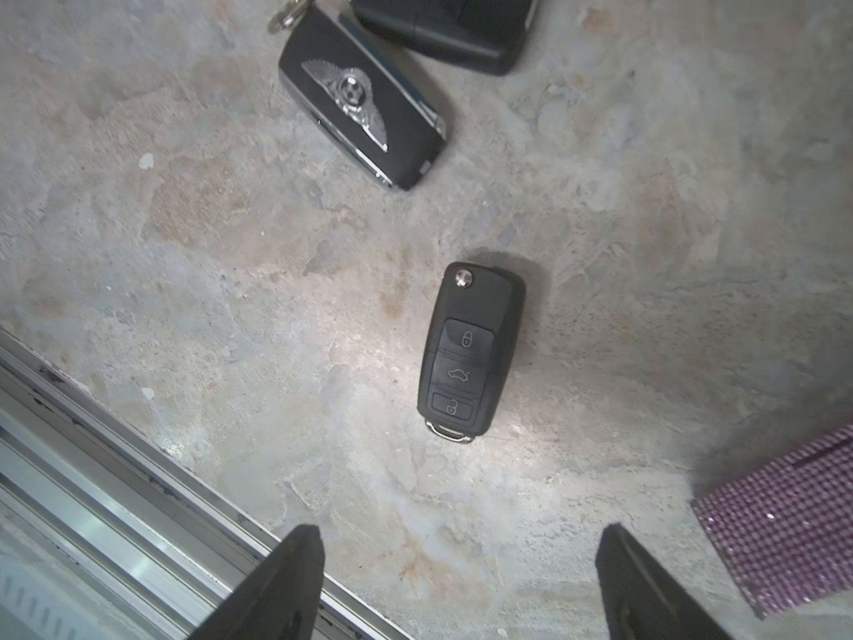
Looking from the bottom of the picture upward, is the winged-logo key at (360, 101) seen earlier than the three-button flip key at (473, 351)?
no
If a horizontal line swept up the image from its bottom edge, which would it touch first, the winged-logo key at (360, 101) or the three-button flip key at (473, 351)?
the three-button flip key
